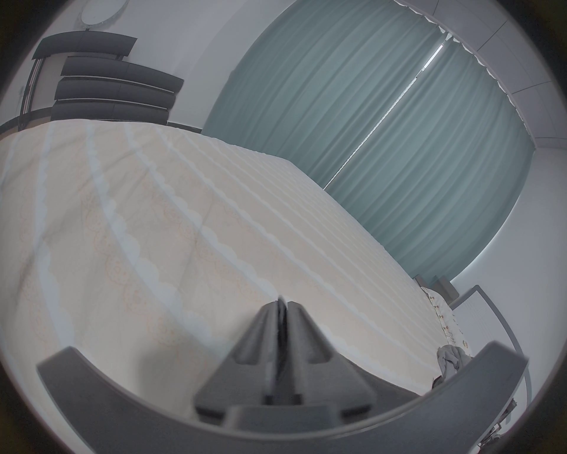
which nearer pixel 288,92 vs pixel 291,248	Pixel 291,248
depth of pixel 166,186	168 millimetres
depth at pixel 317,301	188 millimetres
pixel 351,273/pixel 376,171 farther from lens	Pixel 376,171
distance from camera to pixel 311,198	622 millimetres
